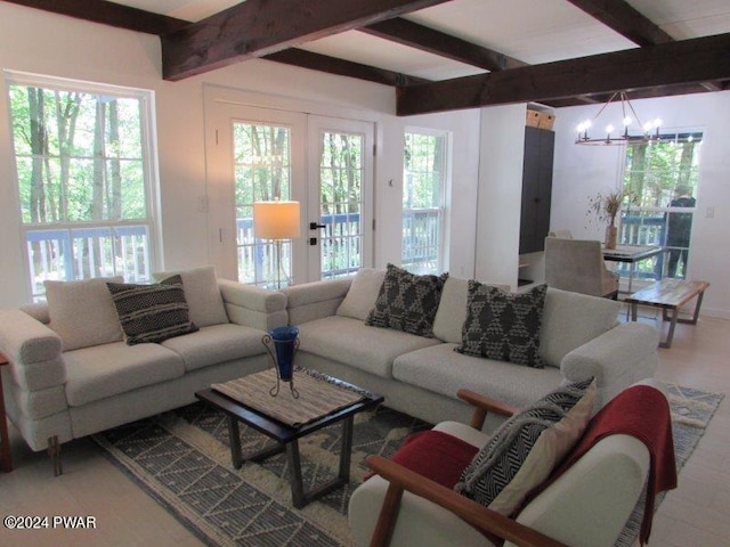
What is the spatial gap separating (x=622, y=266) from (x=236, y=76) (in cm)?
534

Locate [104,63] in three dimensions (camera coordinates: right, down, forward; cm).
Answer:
(-168, -135, 334)

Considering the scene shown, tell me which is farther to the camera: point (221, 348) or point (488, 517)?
point (221, 348)

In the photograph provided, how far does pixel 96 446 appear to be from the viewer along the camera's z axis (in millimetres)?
2732

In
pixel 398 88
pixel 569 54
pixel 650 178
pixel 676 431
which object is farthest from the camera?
pixel 650 178

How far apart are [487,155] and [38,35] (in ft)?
15.5

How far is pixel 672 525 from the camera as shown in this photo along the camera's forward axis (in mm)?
2125

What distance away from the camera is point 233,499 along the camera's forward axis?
226 centimetres

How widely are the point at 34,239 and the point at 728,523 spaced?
3943mm

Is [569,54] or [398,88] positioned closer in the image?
[569,54]

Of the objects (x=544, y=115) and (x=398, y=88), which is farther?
(x=544, y=115)

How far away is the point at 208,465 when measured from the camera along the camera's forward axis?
2.54 meters

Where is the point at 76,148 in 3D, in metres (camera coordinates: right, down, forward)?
(-1.88, -0.81, 3.38)

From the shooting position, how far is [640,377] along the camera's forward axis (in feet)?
8.57

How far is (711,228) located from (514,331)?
14.2ft

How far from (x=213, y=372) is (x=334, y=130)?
2631mm

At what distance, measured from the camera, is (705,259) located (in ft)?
19.0

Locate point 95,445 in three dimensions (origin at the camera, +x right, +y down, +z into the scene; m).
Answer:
(-1.43, 0.91, 2.74)

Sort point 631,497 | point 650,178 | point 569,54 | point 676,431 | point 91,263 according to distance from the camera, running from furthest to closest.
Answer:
point 650,178 → point 569,54 → point 91,263 → point 676,431 → point 631,497

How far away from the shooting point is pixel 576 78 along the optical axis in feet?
13.0

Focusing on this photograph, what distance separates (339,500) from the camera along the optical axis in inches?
89.3

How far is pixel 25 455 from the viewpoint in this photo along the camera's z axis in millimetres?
2627

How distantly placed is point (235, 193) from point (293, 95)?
39.1 inches
